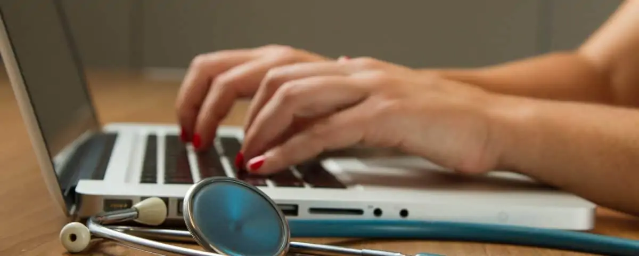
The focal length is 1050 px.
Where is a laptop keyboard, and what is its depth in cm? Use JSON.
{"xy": [216, 167], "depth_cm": 55.8}
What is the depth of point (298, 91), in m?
0.54
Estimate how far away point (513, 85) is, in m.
0.72
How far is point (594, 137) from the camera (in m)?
0.53
